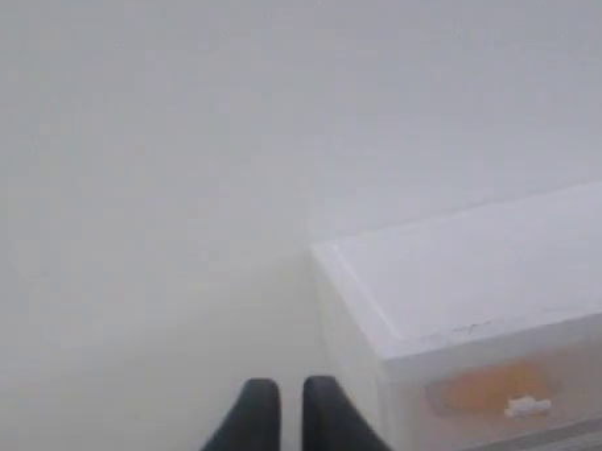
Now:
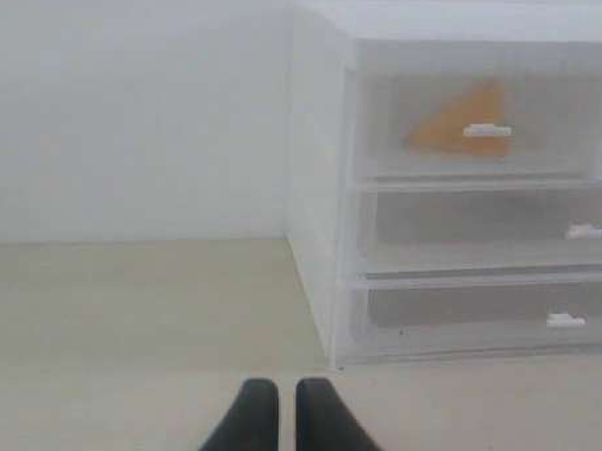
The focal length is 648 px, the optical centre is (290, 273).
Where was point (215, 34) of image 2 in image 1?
[241, 291]
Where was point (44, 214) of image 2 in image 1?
out of view
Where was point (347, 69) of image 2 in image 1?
[377, 381]
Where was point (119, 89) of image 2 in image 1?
[160, 357]
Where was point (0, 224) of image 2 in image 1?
out of view
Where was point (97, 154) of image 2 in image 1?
[147, 419]
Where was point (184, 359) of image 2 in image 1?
out of view
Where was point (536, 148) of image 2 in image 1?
[580, 404]
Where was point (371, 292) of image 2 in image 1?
out of view
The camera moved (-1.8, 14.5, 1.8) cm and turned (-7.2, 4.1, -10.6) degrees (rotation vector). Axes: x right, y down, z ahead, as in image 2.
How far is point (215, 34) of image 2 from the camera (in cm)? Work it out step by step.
In image 1: (241, 291)
Lens distortion: small
With the camera's turn undone = (241, 291) rotated by (7.2, -4.1, 10.6) degrees = (199, 196)
Disparity in y = 196 - 34 = 162 px
Pixels from centre = 196 - 273 = -77 px
Depth = (focal length * move down - pixels from centre * move ahead) / disparity = (648 * 14.5 - (-77) * 1.8) / 162 = (9396 - (-138.6)) / 162 = 9534.6 / 162 = 58.9 cm
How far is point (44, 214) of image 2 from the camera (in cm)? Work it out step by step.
In image 1: out of view, so can't triangulate
Depth ≈ 63.9 cm
